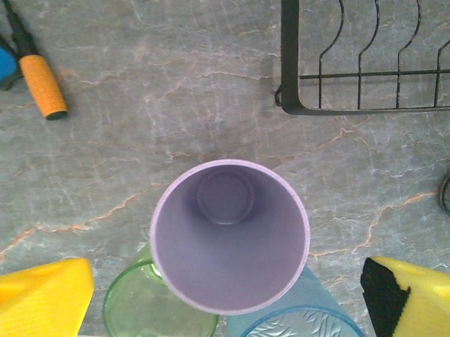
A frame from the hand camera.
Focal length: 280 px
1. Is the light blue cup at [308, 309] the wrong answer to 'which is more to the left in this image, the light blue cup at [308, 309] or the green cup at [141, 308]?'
Yes.
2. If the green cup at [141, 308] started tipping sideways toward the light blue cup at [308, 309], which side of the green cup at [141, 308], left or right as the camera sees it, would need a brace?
Right.
